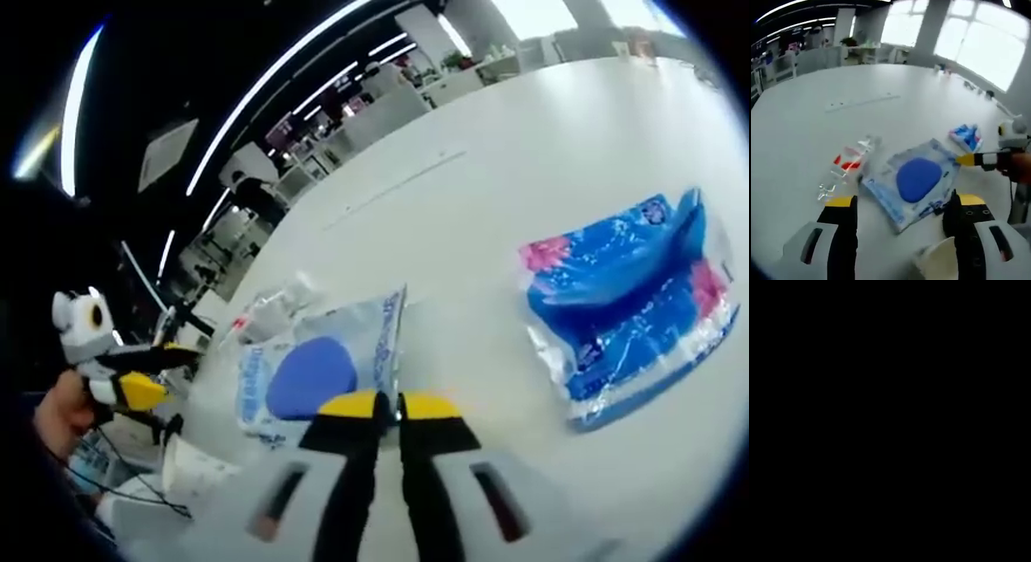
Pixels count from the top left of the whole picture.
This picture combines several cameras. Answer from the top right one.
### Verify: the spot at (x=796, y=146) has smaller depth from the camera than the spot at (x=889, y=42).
yes

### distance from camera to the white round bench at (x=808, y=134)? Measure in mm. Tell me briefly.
Measured from the camera, the white round bench at (x=808, y=134) is 274 mm away.

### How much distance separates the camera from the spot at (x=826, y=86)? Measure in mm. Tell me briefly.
From the viewpoint of this photo, the spot at (x=826, y=86) is 479 mm away.

